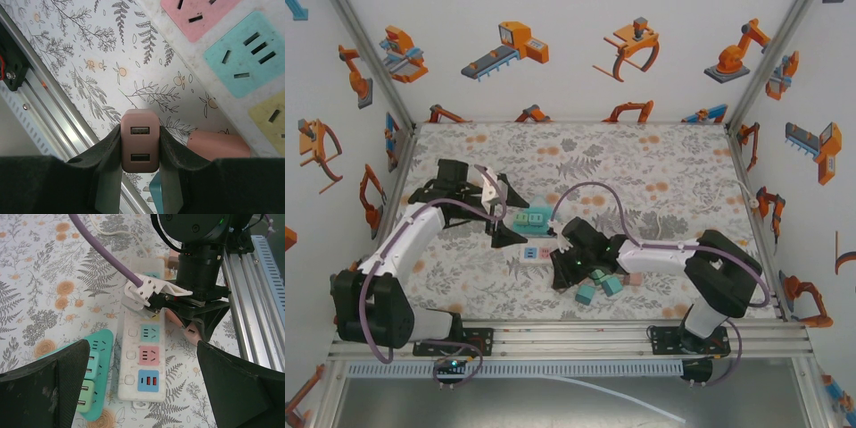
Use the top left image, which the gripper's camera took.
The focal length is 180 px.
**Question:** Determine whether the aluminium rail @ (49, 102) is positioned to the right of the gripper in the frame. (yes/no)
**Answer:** no

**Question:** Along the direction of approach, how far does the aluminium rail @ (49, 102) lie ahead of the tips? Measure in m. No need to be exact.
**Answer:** About 0.08 meters, forward only.

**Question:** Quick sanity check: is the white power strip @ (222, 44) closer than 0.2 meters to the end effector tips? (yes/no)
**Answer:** yes

